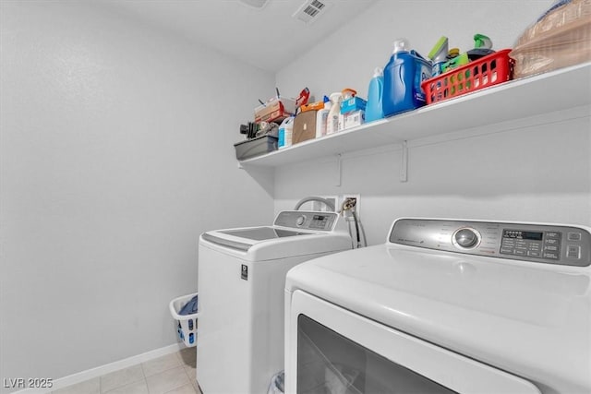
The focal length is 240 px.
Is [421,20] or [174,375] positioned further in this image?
[174,375]

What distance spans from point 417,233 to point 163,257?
180 centimetres

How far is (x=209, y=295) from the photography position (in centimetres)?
133

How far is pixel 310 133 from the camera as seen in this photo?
1569 millimetres

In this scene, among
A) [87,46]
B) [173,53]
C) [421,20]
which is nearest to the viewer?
[421,20]

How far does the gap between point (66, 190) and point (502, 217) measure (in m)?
2.47

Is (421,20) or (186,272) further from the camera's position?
(186,272)

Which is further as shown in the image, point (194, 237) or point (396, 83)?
point (194, 237)

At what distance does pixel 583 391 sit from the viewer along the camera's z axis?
324 millimetres

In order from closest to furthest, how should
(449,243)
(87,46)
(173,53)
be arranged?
1. (449,243)
2. (87,46)
3. (173,53)

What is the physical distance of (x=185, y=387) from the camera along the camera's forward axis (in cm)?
157

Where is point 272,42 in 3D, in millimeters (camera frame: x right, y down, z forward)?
(-194, -1324, 2070)

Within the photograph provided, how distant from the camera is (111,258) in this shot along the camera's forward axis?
1.70 metres

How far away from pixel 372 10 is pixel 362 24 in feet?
0.31

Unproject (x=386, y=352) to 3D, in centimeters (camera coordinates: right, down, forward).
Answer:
(20, 35, 54)

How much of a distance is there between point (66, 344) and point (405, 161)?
2.43 m

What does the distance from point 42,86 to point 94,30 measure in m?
0.52

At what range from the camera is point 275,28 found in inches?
74.3

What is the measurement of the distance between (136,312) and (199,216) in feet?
2.70

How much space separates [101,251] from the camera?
1.67 metres

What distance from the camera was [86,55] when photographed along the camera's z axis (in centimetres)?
164

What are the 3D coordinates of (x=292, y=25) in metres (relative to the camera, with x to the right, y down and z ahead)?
(-0.02, -1.32, 1.86)

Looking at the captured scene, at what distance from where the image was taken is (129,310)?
1.77m
